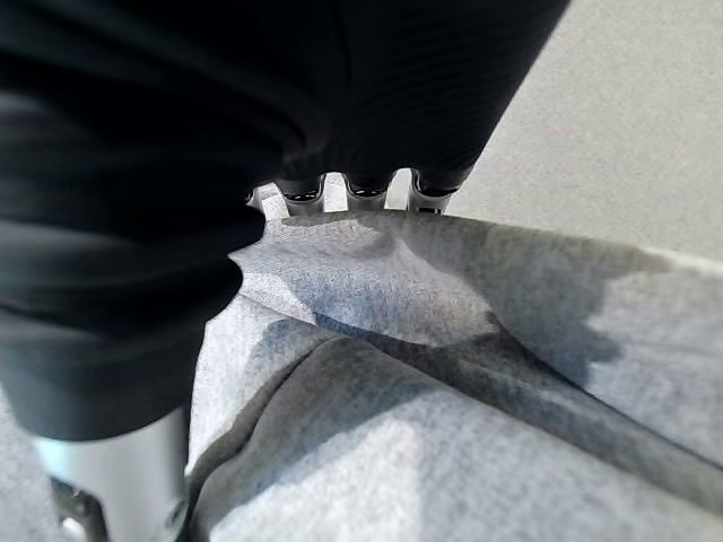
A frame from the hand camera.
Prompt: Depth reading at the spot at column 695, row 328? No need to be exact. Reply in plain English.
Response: Roughly 8 centimetres.

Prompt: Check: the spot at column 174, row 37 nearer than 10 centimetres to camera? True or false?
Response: true

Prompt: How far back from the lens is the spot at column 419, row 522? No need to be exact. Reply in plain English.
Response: I'd estimate 8 centimetres.

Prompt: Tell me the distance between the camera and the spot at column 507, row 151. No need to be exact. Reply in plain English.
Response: The spot at column 507, row 151 sits about 29 centimetres away.

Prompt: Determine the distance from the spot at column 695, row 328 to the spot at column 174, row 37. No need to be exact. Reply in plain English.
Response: My estimate is 12 centimetres.

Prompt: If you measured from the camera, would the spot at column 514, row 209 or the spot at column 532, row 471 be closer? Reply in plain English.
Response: The nearer one is the spot at column 532, row 471.

